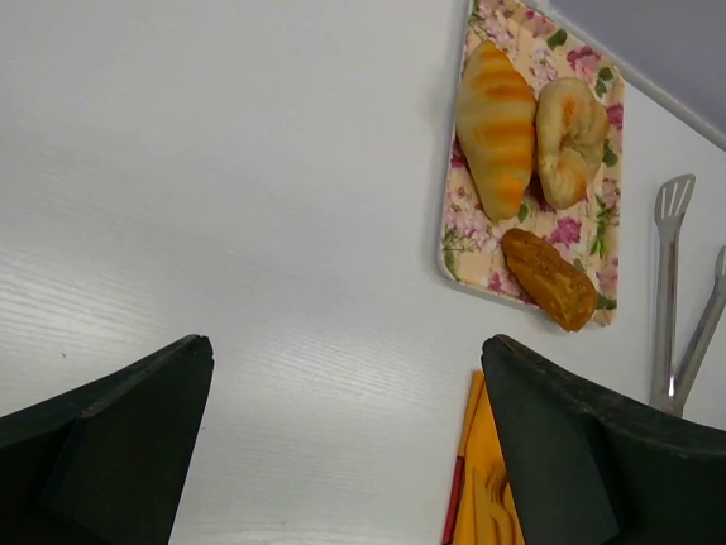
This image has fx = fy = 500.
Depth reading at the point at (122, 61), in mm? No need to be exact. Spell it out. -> Three hundred eighteen millimetres.
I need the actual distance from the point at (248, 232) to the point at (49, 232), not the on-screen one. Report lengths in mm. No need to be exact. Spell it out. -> One hundred fifteen millimetres.
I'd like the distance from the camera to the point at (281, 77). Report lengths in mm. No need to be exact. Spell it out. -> Three hundred sixty-eight millimetres.
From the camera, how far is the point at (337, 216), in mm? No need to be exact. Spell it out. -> Three hundred sixty-nine millimetres.
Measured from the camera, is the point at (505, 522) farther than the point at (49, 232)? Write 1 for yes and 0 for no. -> 1
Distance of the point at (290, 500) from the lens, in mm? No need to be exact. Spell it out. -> Three hundred sixteen millimetres.
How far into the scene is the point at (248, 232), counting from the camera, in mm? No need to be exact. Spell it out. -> Three hundred thirty-six millimetres.
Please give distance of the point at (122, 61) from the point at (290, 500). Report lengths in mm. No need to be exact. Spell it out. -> Three hundred two millimetres.
